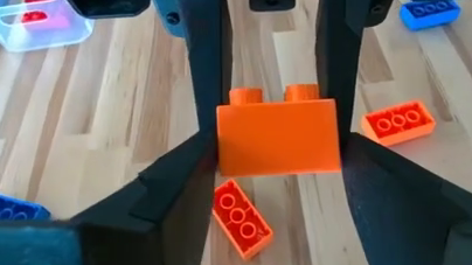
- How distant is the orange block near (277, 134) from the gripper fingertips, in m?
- 0.006 metres
